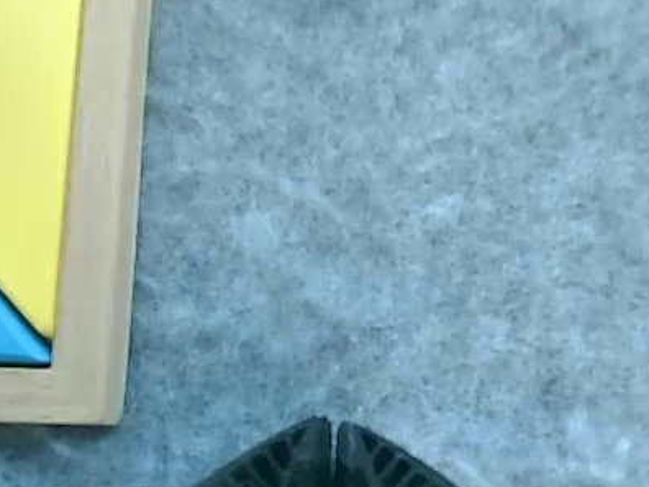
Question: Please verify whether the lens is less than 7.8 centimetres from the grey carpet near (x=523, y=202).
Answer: No.

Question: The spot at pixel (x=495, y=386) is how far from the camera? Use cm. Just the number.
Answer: 13.4

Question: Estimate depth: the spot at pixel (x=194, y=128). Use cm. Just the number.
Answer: 15.0

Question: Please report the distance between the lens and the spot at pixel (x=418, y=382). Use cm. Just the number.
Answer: 13.5

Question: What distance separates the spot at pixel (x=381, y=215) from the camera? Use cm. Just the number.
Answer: 14.3

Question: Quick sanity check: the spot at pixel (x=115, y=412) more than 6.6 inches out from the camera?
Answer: No.

